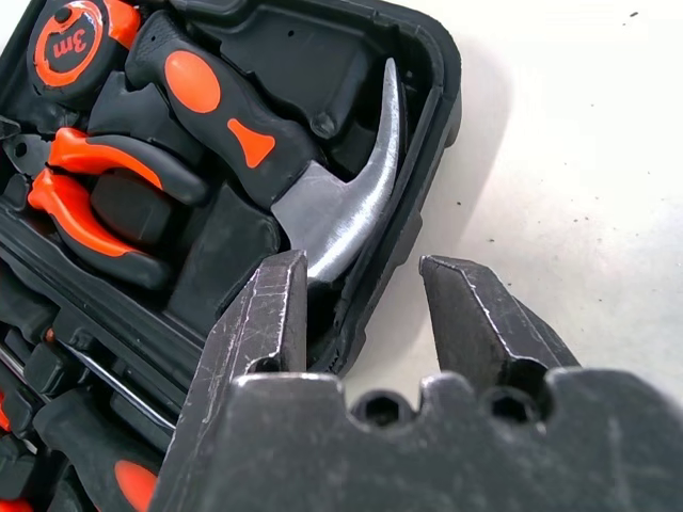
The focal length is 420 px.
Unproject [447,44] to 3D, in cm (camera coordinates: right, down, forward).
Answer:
(3.2, -6.3, 12.5)

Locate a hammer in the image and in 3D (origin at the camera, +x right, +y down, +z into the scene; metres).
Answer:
[321,204], at (-0.005, -0.016, 0.132)

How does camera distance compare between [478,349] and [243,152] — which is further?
[243,152]

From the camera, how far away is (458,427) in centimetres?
5.4

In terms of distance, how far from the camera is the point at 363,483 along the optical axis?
0.048m

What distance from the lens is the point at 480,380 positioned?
7.3 cm

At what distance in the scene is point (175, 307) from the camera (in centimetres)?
16.1

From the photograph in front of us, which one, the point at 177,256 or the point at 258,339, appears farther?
the point at 177,256

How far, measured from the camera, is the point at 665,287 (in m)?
0.125

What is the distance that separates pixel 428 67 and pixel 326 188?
0.048m

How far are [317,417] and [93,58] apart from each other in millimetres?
189

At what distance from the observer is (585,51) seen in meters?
0.141

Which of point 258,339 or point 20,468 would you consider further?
point 20,468

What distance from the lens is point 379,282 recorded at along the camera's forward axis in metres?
0.128

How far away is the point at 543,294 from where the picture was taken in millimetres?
135

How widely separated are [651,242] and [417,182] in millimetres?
74

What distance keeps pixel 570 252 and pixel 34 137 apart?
0.737 feet

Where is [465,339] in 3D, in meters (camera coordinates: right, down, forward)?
(0.024, 0.015, 0.080)
